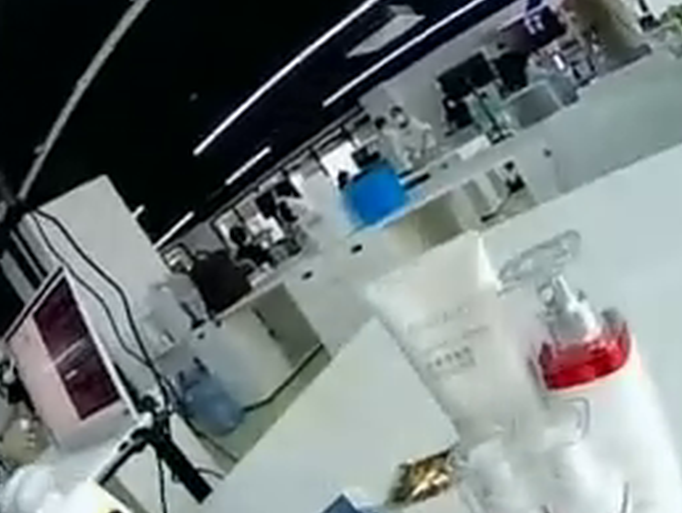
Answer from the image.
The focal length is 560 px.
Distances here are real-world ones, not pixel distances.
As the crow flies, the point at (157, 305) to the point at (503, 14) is 4.079 m.
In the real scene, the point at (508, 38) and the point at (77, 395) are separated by 4.820 m, point to point.
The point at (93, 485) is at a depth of 0.271 m.
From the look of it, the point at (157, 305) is 3.879 m from the camera.
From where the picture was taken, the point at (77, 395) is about 0.747 m away.
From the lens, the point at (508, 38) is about 4.602 m away.
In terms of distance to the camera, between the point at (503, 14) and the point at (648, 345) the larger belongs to the point at (503, 14).
